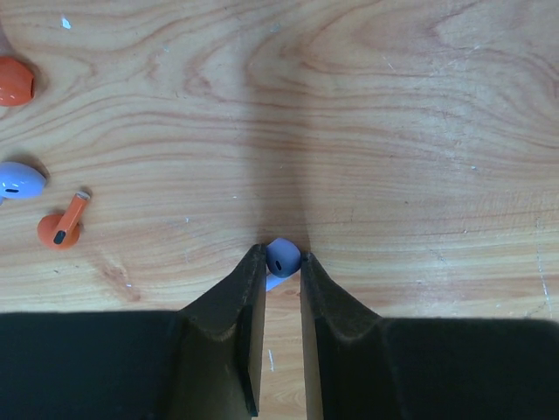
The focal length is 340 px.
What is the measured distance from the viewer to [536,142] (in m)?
0.111

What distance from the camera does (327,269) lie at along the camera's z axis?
155 millimetres

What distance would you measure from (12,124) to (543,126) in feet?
0.615

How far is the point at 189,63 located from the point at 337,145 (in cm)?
5.6

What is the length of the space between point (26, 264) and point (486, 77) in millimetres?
219

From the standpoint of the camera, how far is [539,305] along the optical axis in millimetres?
154

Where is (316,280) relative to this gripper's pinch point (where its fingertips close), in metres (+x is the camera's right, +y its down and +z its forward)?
(0.010, 0.002, -0.046)

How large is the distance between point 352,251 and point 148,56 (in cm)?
10.6

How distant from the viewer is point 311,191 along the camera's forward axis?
0.131 meters

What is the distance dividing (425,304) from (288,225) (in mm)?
78

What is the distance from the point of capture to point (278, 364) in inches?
8.02

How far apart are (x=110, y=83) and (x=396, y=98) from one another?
9.5cm

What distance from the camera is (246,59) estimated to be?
10.6 centimetres

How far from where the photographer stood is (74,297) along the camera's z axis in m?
0.186

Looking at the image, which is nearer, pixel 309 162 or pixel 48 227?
pixel 309 162

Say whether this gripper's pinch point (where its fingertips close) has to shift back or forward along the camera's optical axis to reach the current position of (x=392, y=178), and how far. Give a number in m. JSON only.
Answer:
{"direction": "back", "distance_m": 0.025}

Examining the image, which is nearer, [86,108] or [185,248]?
[86,108]

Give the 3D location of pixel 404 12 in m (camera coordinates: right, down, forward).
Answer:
(0.034, -0.056, 0.094)

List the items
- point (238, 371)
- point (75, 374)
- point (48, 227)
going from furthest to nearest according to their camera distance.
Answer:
point (48, 227) → point (238, 371) → point (75, 374)

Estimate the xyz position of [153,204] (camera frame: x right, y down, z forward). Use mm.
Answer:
(-55, -4, 143)

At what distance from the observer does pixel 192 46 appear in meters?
0.105

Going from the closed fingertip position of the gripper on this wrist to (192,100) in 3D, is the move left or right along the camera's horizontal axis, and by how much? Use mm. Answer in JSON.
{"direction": "left", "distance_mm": 31}

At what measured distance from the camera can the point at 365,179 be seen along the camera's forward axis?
0.126 meters

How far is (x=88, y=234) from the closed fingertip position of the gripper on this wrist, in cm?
9.1

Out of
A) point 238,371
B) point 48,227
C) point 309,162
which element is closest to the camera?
point 238,371

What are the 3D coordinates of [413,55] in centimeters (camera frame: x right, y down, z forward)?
(3.8, -4.7, 10.0)
